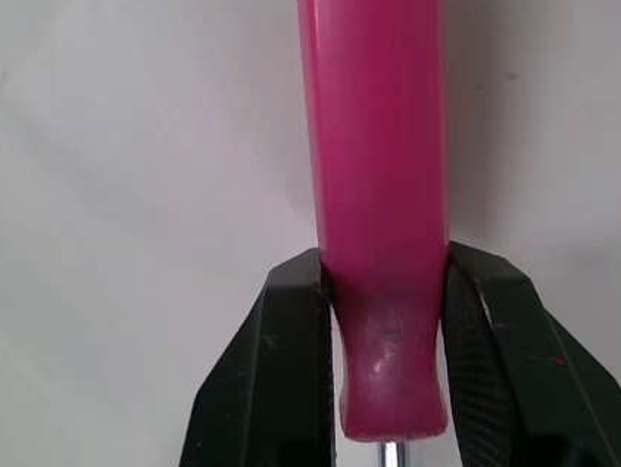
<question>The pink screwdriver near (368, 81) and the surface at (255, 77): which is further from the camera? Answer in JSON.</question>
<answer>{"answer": "surface at (255, 77)"}</answer>
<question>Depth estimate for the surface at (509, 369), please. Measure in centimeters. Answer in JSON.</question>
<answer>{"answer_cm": 6.4}</answer>
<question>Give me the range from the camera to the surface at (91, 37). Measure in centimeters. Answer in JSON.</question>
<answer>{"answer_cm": 10.8}</answer>
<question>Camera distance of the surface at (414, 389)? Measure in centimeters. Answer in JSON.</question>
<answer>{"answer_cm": 9.3}</answer>
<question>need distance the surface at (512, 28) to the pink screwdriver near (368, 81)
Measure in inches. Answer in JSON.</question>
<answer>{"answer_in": 1.3}</answer>
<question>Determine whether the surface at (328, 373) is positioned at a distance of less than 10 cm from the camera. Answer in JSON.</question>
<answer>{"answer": true}</answer>
